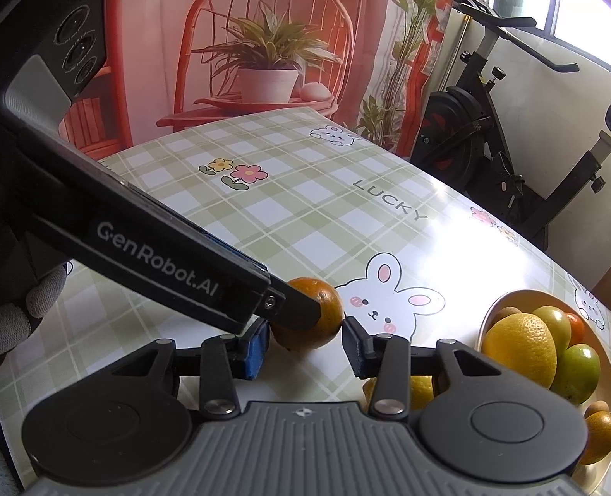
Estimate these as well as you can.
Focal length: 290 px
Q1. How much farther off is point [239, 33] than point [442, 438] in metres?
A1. 0.416 metres

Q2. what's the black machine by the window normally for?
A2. It's an exercise bike, used for indoor cycling workouts.

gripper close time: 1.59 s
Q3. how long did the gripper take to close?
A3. 1.59 s

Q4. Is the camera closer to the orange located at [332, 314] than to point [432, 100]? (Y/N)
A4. Y

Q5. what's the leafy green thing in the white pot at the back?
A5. a potted plant

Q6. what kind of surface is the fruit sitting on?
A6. It's on a table with a green and white checked covering printed with cartoon bunnies and flowers.

